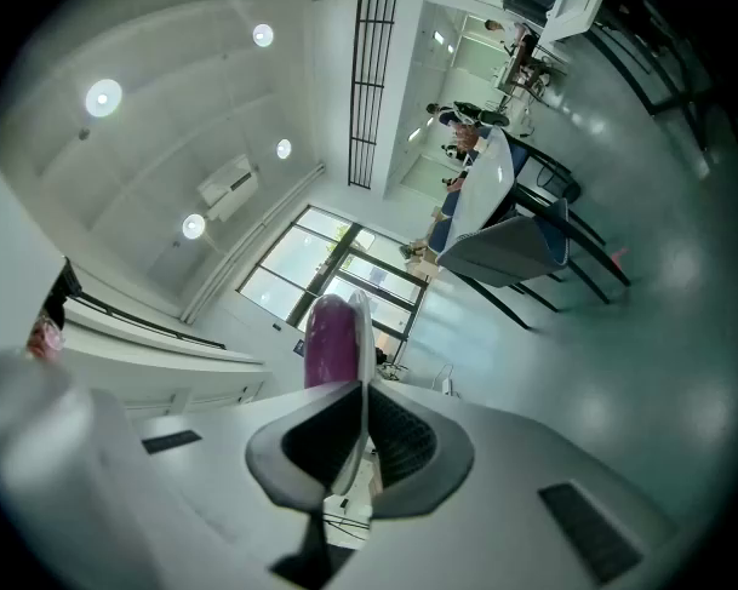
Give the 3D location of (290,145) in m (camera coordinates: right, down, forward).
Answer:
(-2.136, -4.077, 3.973)

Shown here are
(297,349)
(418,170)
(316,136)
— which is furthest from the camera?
(418,170)

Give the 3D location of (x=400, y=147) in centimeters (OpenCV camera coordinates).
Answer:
(92.1, -428.5, 445.3)

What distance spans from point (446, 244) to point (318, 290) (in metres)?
3.872

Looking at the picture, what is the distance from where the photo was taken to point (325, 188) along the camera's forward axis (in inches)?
221.93

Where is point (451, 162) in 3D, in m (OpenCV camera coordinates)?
(3.243, -5.189, 5.972)

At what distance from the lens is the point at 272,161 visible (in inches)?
166.17

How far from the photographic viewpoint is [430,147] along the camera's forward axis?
19.121 feet

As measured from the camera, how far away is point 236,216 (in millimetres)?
4120

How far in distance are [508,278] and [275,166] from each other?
6.229m

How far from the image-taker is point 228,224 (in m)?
3.986

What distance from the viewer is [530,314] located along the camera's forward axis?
3.414 ft

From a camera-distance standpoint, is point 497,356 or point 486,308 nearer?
point 497,356

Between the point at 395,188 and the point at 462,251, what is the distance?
638.1 centimetres

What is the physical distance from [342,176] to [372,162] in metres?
1.331

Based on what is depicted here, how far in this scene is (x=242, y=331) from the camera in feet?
12.406

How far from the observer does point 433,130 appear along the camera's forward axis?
204.84 inches

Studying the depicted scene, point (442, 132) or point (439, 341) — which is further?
point (442, 132)

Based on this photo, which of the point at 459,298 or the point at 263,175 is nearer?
the point at 459,298

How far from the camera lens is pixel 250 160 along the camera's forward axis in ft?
11.964

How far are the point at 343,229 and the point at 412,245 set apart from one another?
2.207m

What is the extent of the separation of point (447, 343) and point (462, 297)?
720mm

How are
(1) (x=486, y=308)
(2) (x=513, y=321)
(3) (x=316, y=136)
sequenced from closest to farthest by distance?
(2) (x=513, y=321), (1) (x=486, y=308), (3) (x=316, y=136)
